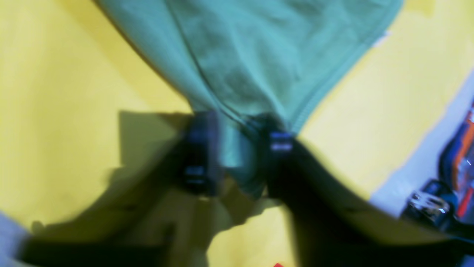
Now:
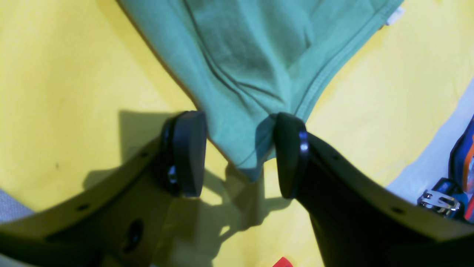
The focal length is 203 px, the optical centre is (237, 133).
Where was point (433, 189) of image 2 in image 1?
[421, 190]
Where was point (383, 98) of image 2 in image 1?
[368, 110]
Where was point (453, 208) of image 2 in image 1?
[441, 208]
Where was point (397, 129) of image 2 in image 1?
[383, 137]
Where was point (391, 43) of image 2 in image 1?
[374, 61]
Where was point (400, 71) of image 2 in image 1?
[384, 85]
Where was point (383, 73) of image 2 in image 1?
[367, 88]
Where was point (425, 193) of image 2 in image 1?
[413, 194]
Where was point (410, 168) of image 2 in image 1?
[398, 172]
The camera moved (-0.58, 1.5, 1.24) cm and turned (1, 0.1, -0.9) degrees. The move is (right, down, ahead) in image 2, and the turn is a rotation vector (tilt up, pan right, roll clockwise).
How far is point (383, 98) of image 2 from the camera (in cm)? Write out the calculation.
Match in image 1: (368, 110)
Lens distortion: small
Corrected for the turn = (368, 110) rotated by (-1, -0.1, 0.9) degrees = (368, 116)
Shift in y = 116 - 98 = 18 px
Pixels from centre = 116 - 133 = -17 px
Depth = (focal length * move down - pixels from centre * move ahead) / shift = (203 * 1.5 - (-17) * 1.24) / 18 = (304.5 - (-21.08)) / 18 = 325.58 / 18 = 18.1 cm
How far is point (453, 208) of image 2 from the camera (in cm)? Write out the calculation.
Match in image 1: (441, 208)
Lens distortion: too large to triangulate
Estimated depth ~ 25.8 cm
